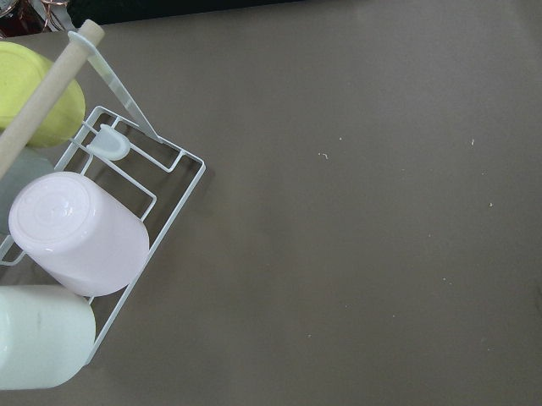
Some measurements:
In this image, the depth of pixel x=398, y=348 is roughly 0.39 m.
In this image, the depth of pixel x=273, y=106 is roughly 0.44 m.
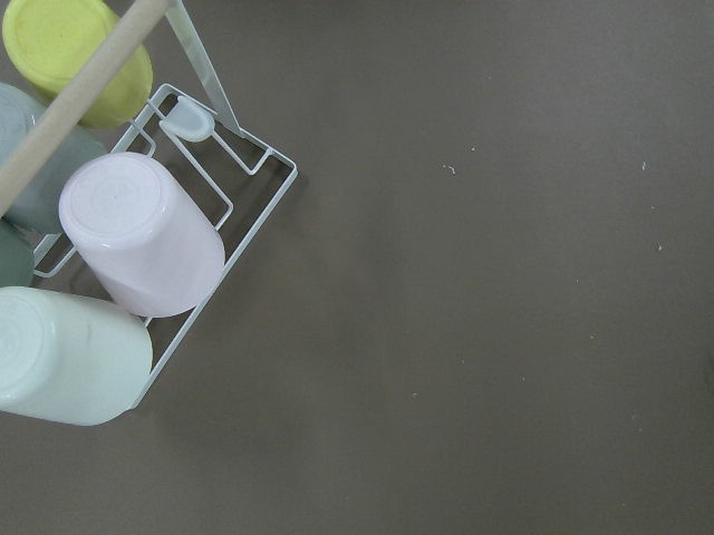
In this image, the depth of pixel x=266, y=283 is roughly 0.41 m.
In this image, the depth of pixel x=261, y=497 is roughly 0.39 m.
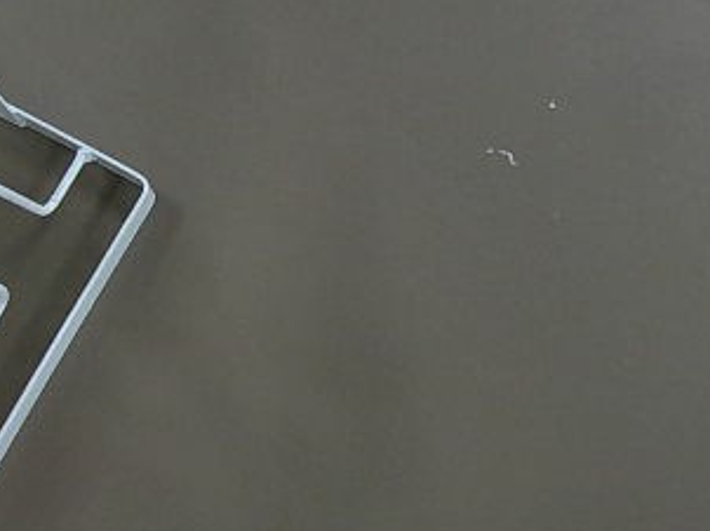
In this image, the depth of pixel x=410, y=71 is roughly 0.40 m.
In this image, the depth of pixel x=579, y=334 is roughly 0.39 m.
